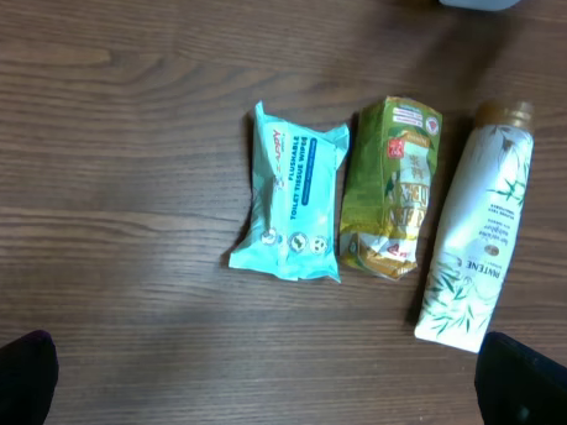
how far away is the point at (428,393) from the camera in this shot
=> 13.2 inches or so.
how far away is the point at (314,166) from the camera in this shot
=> 11.6 inches or so.
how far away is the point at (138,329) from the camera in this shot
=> 10.9 inches or so.
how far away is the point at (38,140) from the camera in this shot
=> 10.7 inches or so.
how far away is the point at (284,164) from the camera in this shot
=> 11.4 inches or so.
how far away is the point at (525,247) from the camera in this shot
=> 15.1 inches or so.
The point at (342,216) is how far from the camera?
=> 12.8 inches from the camera.
